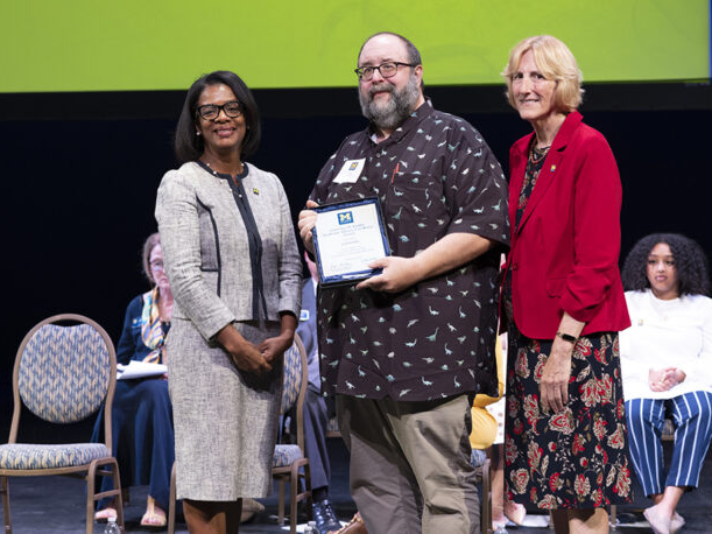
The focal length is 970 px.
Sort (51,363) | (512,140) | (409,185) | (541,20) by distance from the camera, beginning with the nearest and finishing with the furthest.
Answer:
(409,185), (51,363), (541,20), (512,140)

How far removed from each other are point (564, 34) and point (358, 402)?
10.6ft

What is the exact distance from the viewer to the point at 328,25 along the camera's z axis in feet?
17.0

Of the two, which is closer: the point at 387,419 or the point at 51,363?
the point at 387,419

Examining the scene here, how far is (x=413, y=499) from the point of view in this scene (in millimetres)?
2475

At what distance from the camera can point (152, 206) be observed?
380 inches

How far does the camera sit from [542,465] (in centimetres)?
238

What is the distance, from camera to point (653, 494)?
163 inches

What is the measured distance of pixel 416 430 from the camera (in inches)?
91.8

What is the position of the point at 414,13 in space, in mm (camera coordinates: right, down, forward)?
(310, -1347, 5129)

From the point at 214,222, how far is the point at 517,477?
3.50ft

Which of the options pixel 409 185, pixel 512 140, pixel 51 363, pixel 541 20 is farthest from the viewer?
pixel 512 140

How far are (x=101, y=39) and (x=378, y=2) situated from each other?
152 centimetres

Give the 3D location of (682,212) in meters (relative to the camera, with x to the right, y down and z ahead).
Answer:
(3.09, -0.51, 9.06)

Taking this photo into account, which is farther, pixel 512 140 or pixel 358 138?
pixel 512 140

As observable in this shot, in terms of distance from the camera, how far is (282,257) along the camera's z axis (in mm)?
2858

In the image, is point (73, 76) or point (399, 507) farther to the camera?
point (73, 76)

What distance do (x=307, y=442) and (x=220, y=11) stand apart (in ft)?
7.88

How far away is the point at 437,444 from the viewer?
2.34 m

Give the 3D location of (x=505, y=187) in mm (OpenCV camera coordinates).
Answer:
(377, -202, 2434)

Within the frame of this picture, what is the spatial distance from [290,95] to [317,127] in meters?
4.27

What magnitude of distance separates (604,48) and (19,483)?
3972mm

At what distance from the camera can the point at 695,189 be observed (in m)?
9.03
